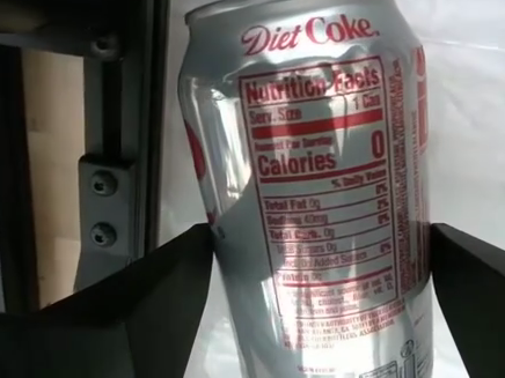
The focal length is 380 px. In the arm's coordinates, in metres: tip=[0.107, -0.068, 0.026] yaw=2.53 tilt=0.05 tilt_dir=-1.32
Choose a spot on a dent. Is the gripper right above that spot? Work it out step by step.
Dent: pixel (209, 163)
Where the gripper would land: (313, 239)
Error right in the image ≈ -0.025 m
Error up in the image ≈ 0.028 m
Image right, in the arm's axes = (cos(yaw), sin(yaw)) = (cos(2.53), sin(2.53)) = (-0.819, 0.574)
Image up, in the arm's axes = (-sin(yaw), cos(yaw)) = (-0.574, -0.819)
Move = error right * image right + error up * image up = -0.025 * (-0.819, 0.574) + 0.028 * (-0.574, -0.819) = (0.004, -0.037) m
Goal = tip + move = (0.107, -0.068) + (0.004, -0.037) = (0.111, -0.105) m
Length of the move = sqrt(0.004^2 + (-0.037)^2) = 0.037 m
Lined up (within 0.02 m)? 0.037 >= 0.02, so no
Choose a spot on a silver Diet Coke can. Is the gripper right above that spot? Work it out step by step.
Silver Diet Coke can: pixel (310, 182)
Where the gripper would land: (313, 239)
Error right in the image ≈ -0.002 m
Error up in the image ≈ 0.025 m
Image right, in the arm's axes = (cos(yaw), sin(yaw)) = (cos(2.53), sin(2.53)) = (-0.819, 0.574)
Image up, in the arm's axes = (-sin(yaw), cos(yaw)) = (-0.574, -0.819)
Move = error right * image right + error up * image up = -0.002 * (-0.819, 0.574) + 0.025 * (-0.574, -0.819) = (-0.013, -0.022) m
Goal = tip + move = (0.107, -0.068) + (-0.013, -0.022) = (0.094, -0.090) m
Length of the move = sqrt((-0.013)^2 + (-0.022)^2) = 0.026 m
Lined up (within 0.02 m)? 0.026 >= 0.02, so no
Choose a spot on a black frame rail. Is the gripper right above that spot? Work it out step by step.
Black frame rail: pixel (119, 135)
Where the gripper would land: (313, 239)
Error right in the image ≈ -0.064 m
Error up in the image ≈ 0.026 m
Image right, in the arm's axes = (cos(yaw), sin(yaw)) = (cos(2.53), sin(2.53)) = (-0.819, 0.574)
Image up, in the arm's axes = (-sin(yaw), cos(yaw)) = (-0.574, -0.819)
Move = error right * image right + error up * image up = -0.064 * (-0.819, 0.574) + 0.026 * (-0.574, -0.819) = (0.037, -0.058) m
Goal = tip + move = (0.107, -0.068) + (0.037, -0.058) = (0.144, -0.126) m
Length of the move = sqrt(0.037^2 + (-0.058)^2) = 0.069 m
Lined up (within 0.02 m)? 0.069 >= 0.02, so no
